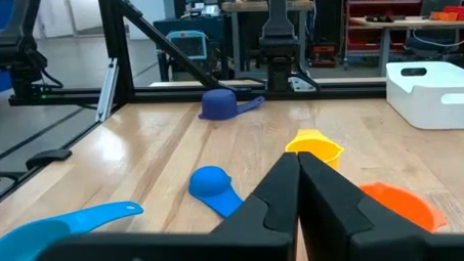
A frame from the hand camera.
Input: How deep is the light blue cup at column 7, row 260 relative to the fingertips, in the gripper's pointing direction?
Output: approximately 0.124 meters
Input: What is the depth value of the thin handle at column 84, row 219?
Output: approximately 0.322 meters
Input: Do you know how far the fingertips are from the orange cup at column 410, row 207?
Output: approximately 0.240 meters
Input: The thin handle at column 84, row 219 — how much sideways and how much up or down to line up?
Output: left: 0.185 meters and down: 0.159 meters
Input: pointing at the light blue cup at column 7, row 260: required horizontal and vertical move
Output: left: 0.232 meters and down: 0.167 meters
